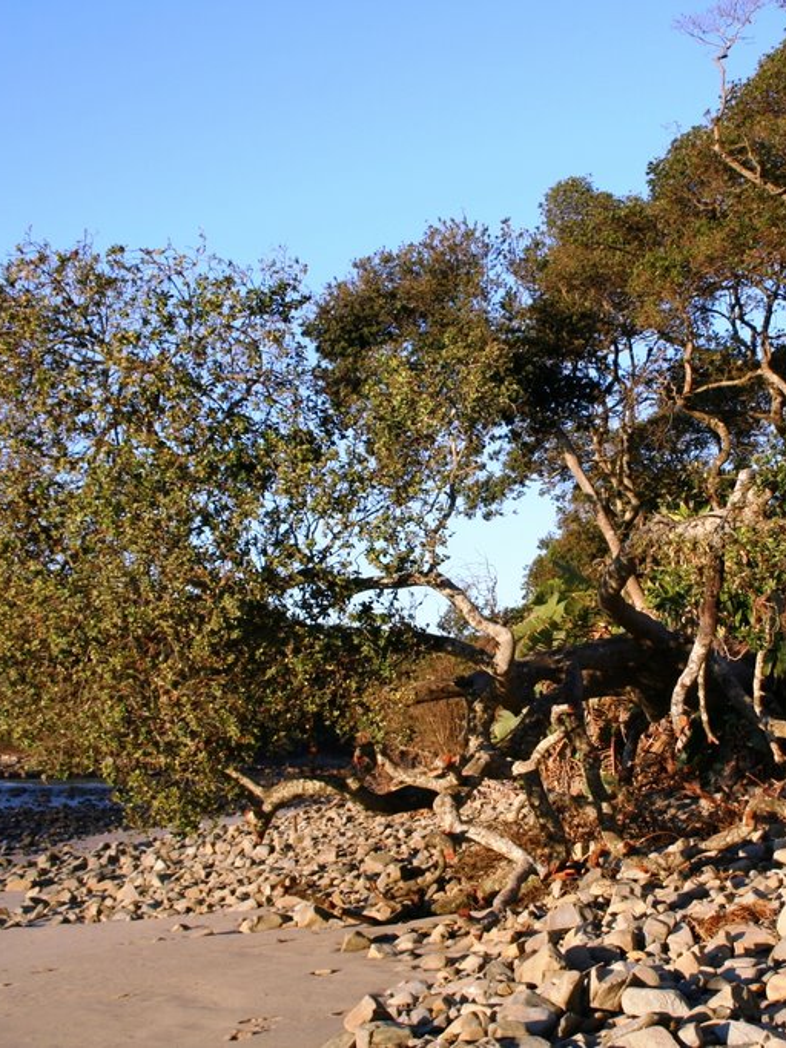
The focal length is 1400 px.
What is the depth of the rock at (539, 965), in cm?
844.5
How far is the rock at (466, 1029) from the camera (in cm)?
750.8
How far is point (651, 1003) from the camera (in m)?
7.457
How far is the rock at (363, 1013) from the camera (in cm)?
811.7
